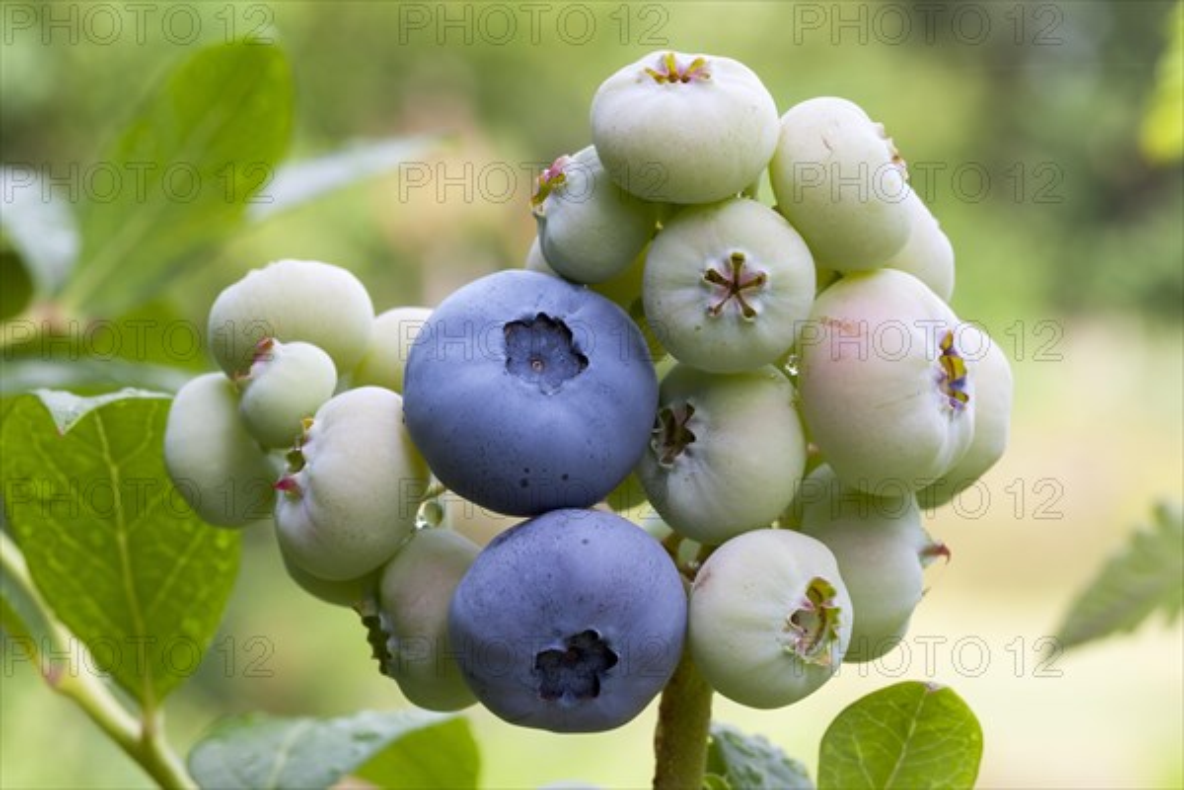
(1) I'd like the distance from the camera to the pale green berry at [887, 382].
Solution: approximately 142 mm
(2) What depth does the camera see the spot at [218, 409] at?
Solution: approximately 157 mm
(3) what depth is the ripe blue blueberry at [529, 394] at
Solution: approximately 143 mm
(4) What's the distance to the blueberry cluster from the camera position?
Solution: approximately 141 mm
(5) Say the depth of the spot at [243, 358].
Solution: approximately 155 mm
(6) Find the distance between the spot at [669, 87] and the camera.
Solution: approximately 144 mm
